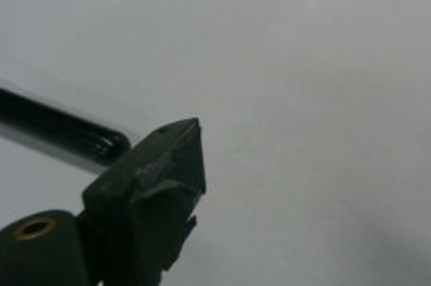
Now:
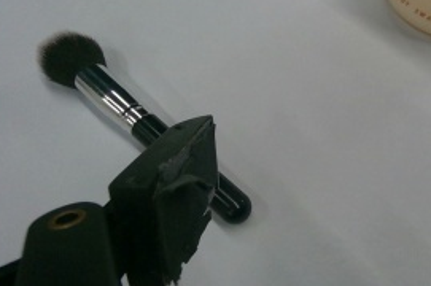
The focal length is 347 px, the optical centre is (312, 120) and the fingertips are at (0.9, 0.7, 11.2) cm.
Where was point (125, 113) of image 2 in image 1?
out of view
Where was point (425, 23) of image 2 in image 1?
out of view
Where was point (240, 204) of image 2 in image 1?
[114, 141]
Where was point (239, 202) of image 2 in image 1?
[112, 140]
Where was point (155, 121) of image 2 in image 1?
[2, 92]
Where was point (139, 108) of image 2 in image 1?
out of view
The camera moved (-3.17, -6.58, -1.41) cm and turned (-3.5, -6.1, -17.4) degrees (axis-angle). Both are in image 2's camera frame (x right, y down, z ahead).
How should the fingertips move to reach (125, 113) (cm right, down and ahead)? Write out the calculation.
In image 1: out of view, so can't triangulate
Depth by eye ≈ 19.0 cm
Right of the camera = (x - centre x) × depth / focal length = (125 - 312) × 19.0 / 347 = -10.2 cm
Down from the camera = (y - centre y) × depth / focal length = (113 - 120) × 19.0 / 347 = -0.4 cm
From the fingertips = (right, down, depth) - fingertips = (-10.2, -0.4, 19.0) - (0.9, 0.7, 11.2) = (-11.1, -1.1, 7.8) cm
Would closing now pinch that exact spot? no
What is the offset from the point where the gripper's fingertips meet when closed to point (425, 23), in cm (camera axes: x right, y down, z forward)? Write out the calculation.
In image 1: out of view, so can't triangulate
Depth by eye ≈ 23.7 cm
Right of the camera = (x - centre x) × depth / focal length = (425 - 312) × 23.7 / 347 = 7.7 cm
Down from the camera = (y - centre y) × depth / focal length = (23 - 120) × 23.7 / 347 = -6.6 cm
From the fingertips = (right, down, depth) - fingertips = (7.7, -6.6, 23.7) - (0.9, 0.7, 11.2) = (6.8, -7.3, 12.5) cm
Would closing now pinch that exact spot? no
